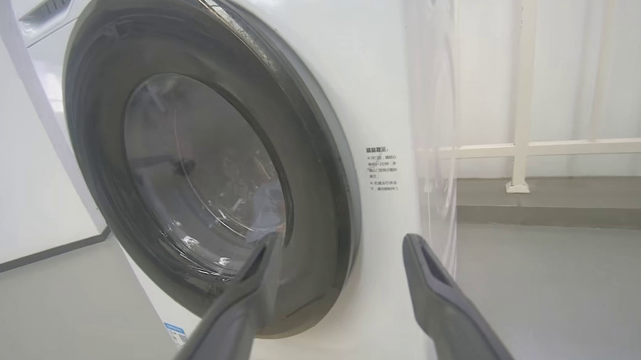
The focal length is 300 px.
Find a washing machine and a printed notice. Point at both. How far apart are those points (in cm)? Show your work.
Washing machine: pixel (224, 76), depth ≈ 30.4 cm
Printed notice: pixel (382, 167), depth ≈ 30.3 cm
Difference in the image plane ≈ 18.4 cm
Depth difference = 30.4 - 30.3 = 0.1 cm
Total distance = √(difference in the image plane² + depth difference²) = √(18.4² + 0.1²) = 18.4 cm
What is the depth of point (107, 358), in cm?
81.4
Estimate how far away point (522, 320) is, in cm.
68.4
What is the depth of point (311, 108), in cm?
27.4
